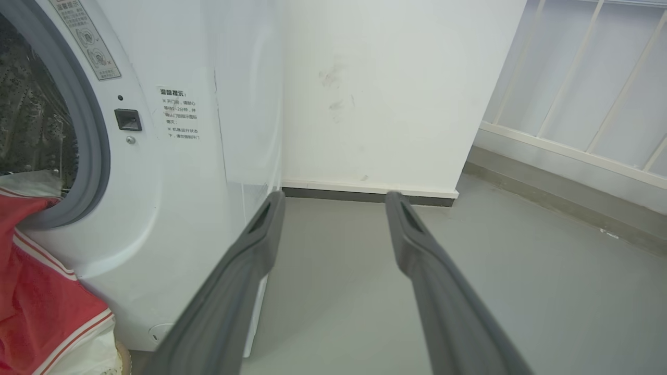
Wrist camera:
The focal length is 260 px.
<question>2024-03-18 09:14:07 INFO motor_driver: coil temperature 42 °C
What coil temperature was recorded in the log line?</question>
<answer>The recorded coil temperature was 42 °C.</answer>
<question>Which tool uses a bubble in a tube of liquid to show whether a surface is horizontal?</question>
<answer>A spirit level</answer>
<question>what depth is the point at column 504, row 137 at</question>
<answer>1471 mm</answer>
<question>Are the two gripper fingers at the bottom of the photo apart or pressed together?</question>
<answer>Apart</answer>
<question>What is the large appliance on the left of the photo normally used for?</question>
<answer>It is normally used for washing clothes and other fabrics.</answer>
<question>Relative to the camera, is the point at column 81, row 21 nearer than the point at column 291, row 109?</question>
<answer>yes</answer>
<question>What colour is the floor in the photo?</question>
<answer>Grey</answer>
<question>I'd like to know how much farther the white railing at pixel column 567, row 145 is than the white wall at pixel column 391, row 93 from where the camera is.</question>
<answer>396 mm</answer>
